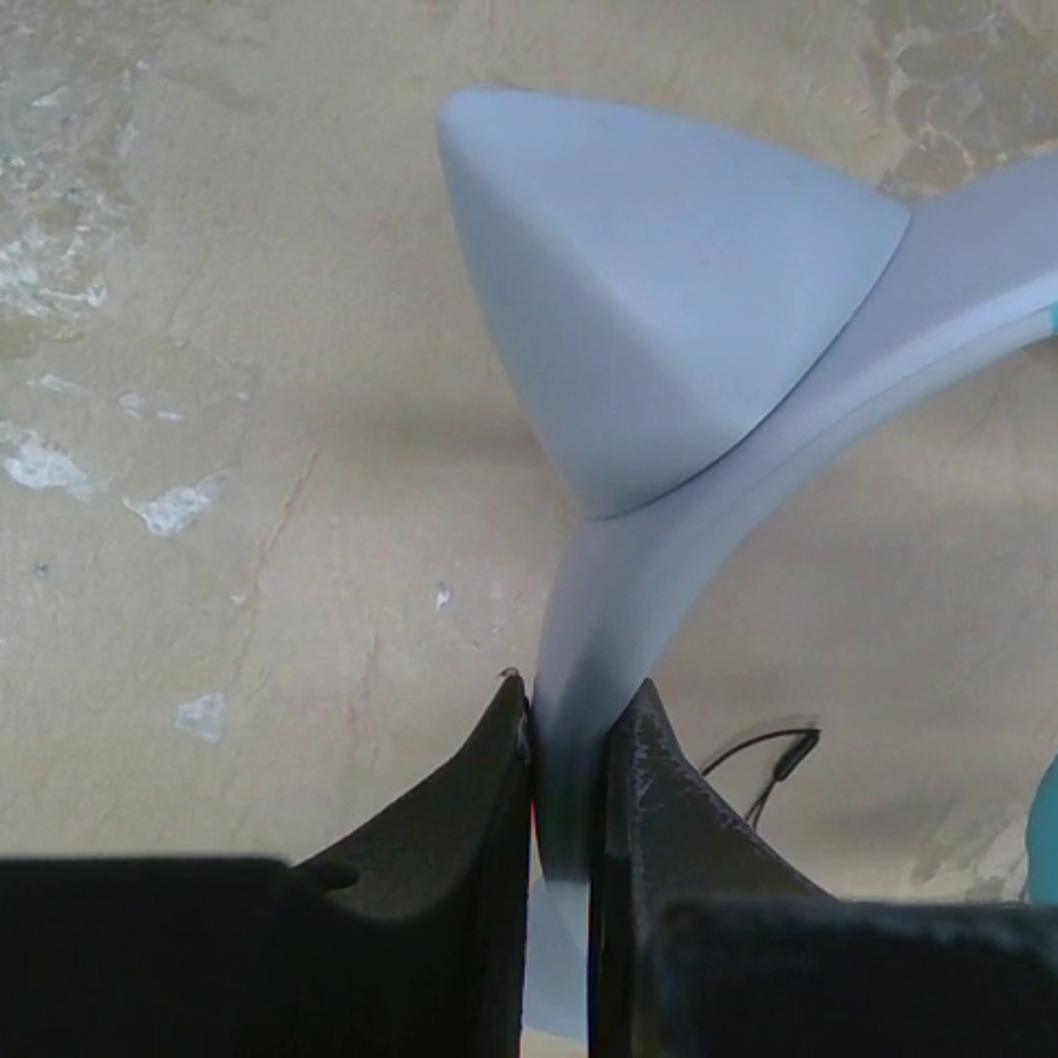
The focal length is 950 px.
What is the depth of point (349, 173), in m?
0.27
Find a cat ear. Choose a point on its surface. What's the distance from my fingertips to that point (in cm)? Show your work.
Where the fingertips would meet: at (592, 698), depth ≈ 14.8 cm
Cat ear: at (677, 252), depth ≈ 9.5 cm
Forward = object depth - fingertip depth = 9.5 - 14.8 = -5.3 cm
Right of the fingertips ≈ 1.1 cm
Down from the fingertips ≈ -5.4 cm
Straight-line distance = sqrt(forward^2 + right^2 + down^2) = sqrt((-5.3)^2 + 1.1^2 + (-5.4)^2) = 7.6 cm
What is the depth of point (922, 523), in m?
0.39
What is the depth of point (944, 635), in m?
0.41
